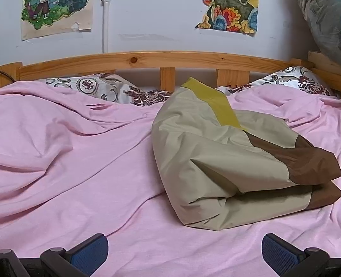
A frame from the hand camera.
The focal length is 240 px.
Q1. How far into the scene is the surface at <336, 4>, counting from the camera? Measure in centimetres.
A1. 49.9 centimetres

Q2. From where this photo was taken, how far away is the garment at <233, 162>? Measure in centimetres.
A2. 27.8 centimetres

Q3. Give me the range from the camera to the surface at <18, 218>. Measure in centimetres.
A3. 24.8 centimetres

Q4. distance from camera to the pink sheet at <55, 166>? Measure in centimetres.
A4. 38.4 centimetres

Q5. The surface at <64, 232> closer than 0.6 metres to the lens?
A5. Yes

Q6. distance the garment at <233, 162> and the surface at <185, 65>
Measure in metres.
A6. 0.550 metres

